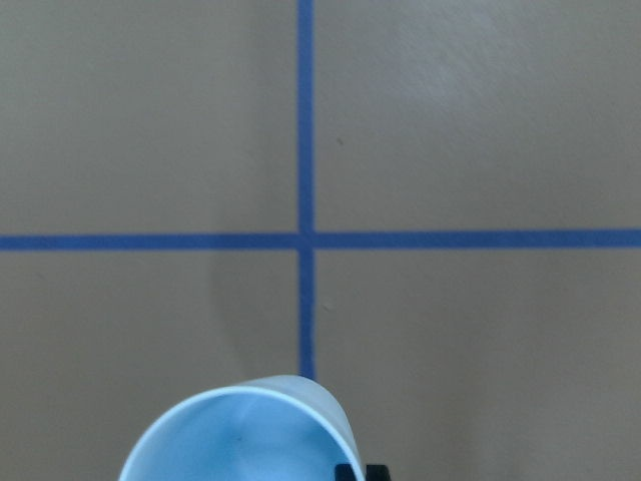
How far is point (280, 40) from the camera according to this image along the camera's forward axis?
0.949 feet

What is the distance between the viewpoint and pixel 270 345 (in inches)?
11.02

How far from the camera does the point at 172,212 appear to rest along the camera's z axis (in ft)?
0.966

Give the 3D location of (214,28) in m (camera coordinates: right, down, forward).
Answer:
(-0.068, -0.135, 0.297)

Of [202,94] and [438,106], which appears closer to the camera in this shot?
[438,106]

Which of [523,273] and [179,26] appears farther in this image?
[179,26]

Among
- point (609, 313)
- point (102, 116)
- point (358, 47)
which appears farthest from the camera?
point (102, 116)

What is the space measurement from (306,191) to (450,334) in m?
0.118

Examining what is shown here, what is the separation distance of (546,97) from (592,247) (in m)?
0.088

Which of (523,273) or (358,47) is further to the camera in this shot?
(358,47)

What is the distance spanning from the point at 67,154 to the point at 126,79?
0.064m

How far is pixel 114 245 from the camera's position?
300 mm

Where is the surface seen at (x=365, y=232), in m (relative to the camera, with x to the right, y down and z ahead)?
(0.026, -0.004, 0.275)

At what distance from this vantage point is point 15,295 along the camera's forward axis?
0.310 metres

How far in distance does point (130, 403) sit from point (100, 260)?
0.094 m

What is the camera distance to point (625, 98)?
256 mm

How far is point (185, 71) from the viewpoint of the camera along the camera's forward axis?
298 millimetres

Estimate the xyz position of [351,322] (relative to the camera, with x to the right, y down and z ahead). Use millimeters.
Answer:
(18, 49, 273)

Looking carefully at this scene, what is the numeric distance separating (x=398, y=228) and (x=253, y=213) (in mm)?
89

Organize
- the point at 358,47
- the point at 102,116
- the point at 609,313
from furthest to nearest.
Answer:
the point at 102,116 → the point at 358,47 → the point at 609,313

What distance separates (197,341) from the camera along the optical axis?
0.943ft

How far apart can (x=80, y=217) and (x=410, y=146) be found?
0.218 m

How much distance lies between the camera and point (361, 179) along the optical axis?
277 millimetres
